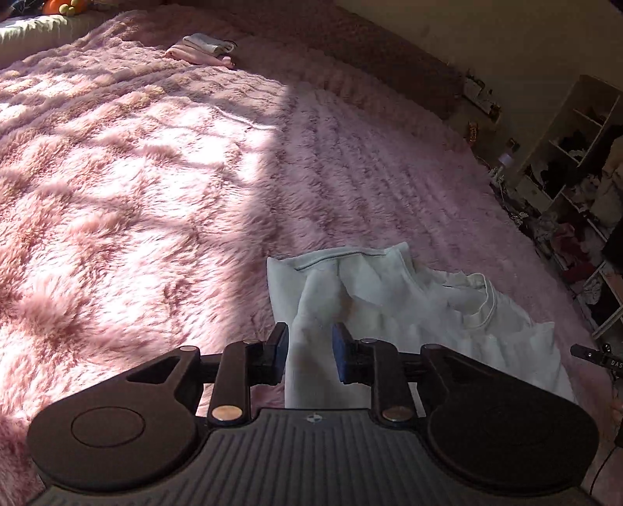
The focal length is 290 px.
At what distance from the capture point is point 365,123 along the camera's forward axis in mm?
975

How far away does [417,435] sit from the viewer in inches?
2.12

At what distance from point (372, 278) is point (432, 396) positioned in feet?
0.713

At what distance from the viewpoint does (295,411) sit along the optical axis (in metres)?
0.062

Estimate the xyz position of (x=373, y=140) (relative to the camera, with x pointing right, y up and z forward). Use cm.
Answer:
(17.9, 35.5, 79.5)

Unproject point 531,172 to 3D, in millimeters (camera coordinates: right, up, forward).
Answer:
(2089, 850, 2108)

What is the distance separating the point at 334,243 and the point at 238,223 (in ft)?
0.368

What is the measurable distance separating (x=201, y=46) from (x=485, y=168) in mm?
1427

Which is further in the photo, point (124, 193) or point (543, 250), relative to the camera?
point (543, 250)

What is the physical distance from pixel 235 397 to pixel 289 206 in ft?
0.952

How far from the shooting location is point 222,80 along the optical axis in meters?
0.675

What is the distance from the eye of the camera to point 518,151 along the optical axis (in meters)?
2.057

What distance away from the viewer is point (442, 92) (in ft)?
5.137

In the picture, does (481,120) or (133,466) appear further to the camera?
(481,120)

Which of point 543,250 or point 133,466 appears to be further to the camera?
point 543,250

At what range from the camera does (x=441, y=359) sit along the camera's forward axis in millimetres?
83

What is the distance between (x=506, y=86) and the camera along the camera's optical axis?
167.0cm

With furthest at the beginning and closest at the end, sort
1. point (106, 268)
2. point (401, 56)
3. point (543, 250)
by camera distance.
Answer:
point (543, 250) → point (401, 56) → point (106, 268)

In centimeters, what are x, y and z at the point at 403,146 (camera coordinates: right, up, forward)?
(32.7, 41.3, 95.5)

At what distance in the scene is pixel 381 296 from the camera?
0.897 ft

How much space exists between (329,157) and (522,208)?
146.9 cm

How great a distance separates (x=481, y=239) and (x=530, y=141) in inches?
94.28

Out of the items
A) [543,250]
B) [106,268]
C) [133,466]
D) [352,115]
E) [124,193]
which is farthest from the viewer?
[543,250]
